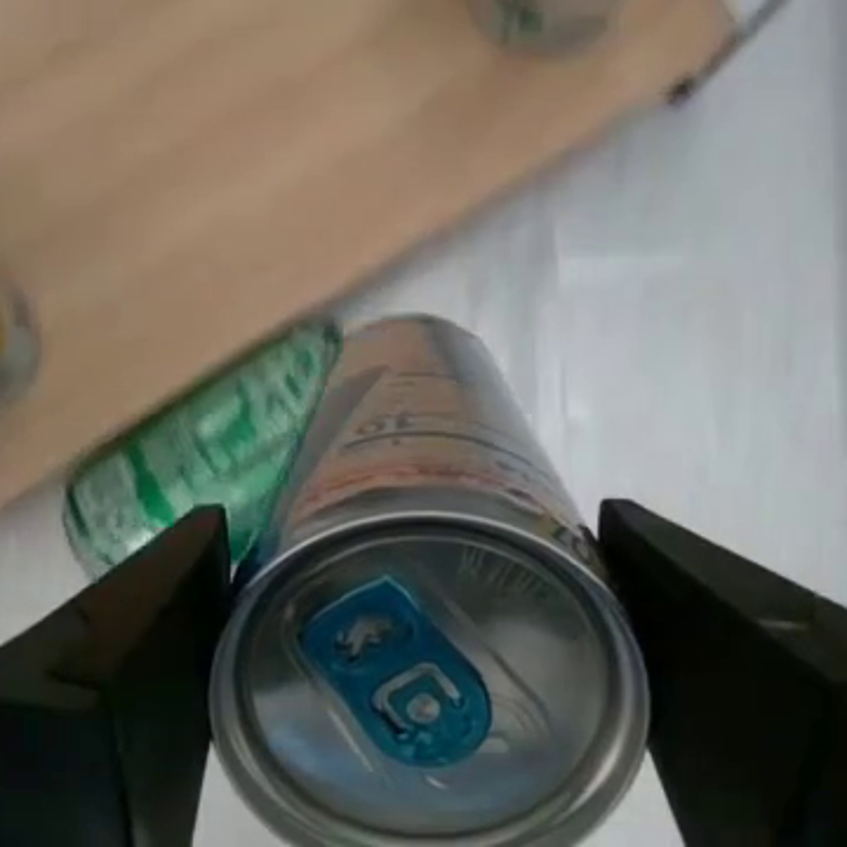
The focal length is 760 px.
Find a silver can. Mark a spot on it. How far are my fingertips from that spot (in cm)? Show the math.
Where the fingertips would meet: pixel (407, 552), depth ≈ 10.9 cm
Silver can: pixel (429, 695), depth ≈ 8.6 cm
Forward = object depth - fingertip depth = 8.6 - 10.9 = -2.3 cm
Right of the fingertips ≈ 0.0 cm
Down from the fingertips ≈ 1.2 cm
Straight-line distance = √(forward² + right² + down²) = √((-2.3)² + 0.0² + 1.2²) = 2.6 cm
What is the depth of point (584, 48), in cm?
27.6
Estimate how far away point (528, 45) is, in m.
0.270
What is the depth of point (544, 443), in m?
0.323
